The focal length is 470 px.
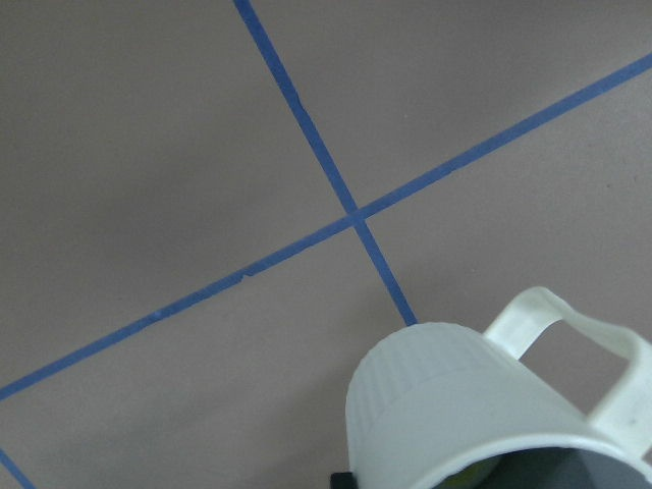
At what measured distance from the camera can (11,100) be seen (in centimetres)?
34.6

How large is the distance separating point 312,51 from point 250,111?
62 millimetres

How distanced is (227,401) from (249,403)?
1.9 cm

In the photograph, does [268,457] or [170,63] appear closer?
[170,63]

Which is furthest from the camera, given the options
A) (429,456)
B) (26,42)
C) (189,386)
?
(189,386)

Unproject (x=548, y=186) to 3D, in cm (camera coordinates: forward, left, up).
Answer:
(37.0, -17.3, 4.7)

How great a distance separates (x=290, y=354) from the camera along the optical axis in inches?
16.11

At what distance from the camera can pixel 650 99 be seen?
0.351 meters

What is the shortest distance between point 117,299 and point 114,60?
186 mm

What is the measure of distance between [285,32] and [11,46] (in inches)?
7.71

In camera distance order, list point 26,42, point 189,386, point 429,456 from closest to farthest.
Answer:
1. point 429,456
2. point 26,42
3. point 189,386

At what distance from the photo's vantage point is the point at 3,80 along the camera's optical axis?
342 millimetres

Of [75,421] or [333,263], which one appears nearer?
[333,263]

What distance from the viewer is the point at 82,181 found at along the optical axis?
0.364 meters

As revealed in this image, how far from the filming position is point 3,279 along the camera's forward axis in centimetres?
38.6

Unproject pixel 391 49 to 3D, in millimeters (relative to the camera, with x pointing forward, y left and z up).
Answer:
(340, -47, 142)

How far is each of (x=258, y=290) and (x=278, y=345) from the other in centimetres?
5.3

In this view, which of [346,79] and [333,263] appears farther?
[333,263]

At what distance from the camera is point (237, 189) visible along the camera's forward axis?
367 millimetres

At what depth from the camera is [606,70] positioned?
345 millimetres

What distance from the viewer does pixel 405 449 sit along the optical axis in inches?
5.41

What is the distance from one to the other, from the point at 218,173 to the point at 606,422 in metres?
0.291

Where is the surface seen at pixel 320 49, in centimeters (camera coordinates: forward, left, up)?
(33.9, 0.4, 14.2)
